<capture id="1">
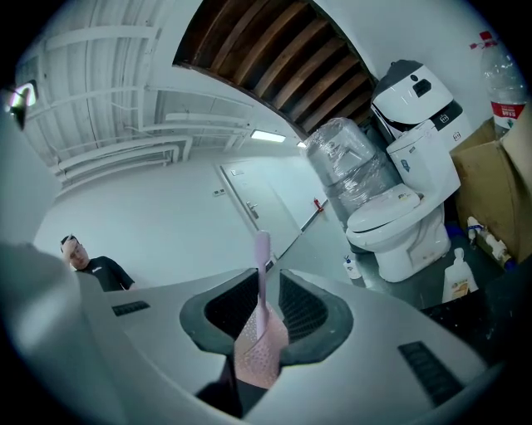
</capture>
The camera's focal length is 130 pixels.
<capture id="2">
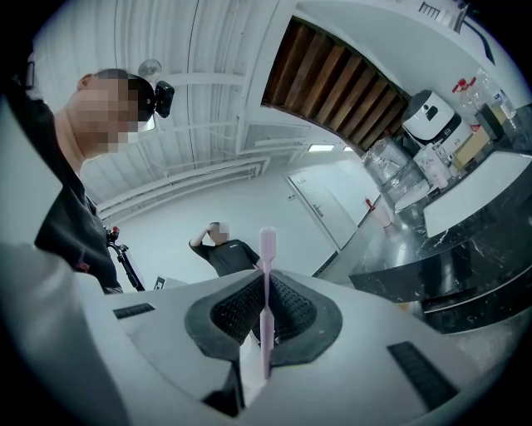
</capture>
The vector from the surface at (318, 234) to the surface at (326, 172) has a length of 209 cm.
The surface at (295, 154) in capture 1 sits 431 cm from the camera.
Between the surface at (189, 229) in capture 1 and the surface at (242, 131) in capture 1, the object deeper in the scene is the surface at (242, 131) in capture 1.
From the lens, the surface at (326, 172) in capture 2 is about 344 cm away.
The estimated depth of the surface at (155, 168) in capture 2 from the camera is 146 cm.
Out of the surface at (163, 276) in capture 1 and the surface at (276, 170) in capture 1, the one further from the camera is the surface at (276, 170) in capture 1.
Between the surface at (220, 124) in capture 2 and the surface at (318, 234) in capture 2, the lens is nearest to the surface at (220, 124) in capture 2.
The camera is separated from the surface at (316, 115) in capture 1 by 141 cm.
